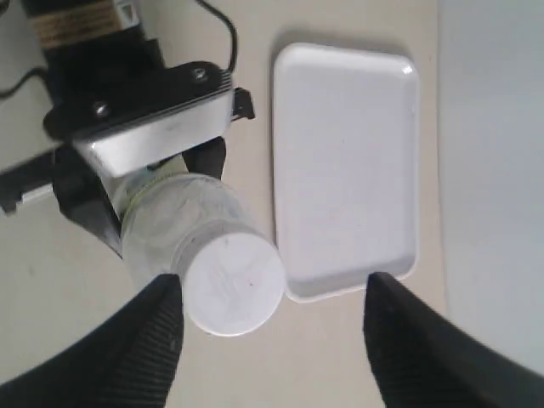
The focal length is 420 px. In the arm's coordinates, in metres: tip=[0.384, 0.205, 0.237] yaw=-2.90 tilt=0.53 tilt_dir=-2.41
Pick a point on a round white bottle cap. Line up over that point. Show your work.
Round white bottle cap: at (233, 280)
Spot straight below the gripper: (230, 271)
Error right in the image ≈ 0.000 m
Error up in the image ≈ -0.003 m
Image right, in the arm's axes = (cos(yaw), sin(yaw)) = (cos(-2.90), sin(-2.90)) = (-0.971, -0.239)
Image up, in the arm's axes = (-sin(yaw), cos(yaw)) = (0.239, -0.971)
Move = error right * image right + error up * image up = 0.000 * (-0.971, -0.239) + (-0.003) * (0.239, -0.971) = (-0.001, 0.003) m
Target = tip + move = (0.384, 0.205) + (-0.001, 0.003) = (0.383, 0.208) m
Distance to move = sqrt((-0.001)^2 + 0.003^2) = 0.003 m
Lined up already (within 0.02 m)? 0.003 < 0.02, so yes
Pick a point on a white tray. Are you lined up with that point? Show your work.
White tray: at (346, 104)
Spot straight below the gripper: (230, 271)
Error right in the image ≈ 0.232 m
Error up in the image ≈ 0.086 m
Image right, in the arm's axes = (cos(yaw), sin(yaw)) = (cos(-2.90), sin(-2.90)) = (-0.971, -0.239)
Image up, in the arm's axes = (-sin(yaw), cos(yaw)) = (0.239, -0.971)
Move = error right * image right + error up * image up = 0.232 * (-0.971, -0.239) + 0.086 * (0.239, -0.971) = (-0.205, -0.139) m
Target = tip + move = (0.384, 0.205) + (-0.205, -0.139) = (0.179, 0.066) m
Distance to move = sqrt((-0.205)^2 + (-0.139)^2) = 0.248 m
Lined up (within 0.02 m)? 0.248 >= 0.02, so no
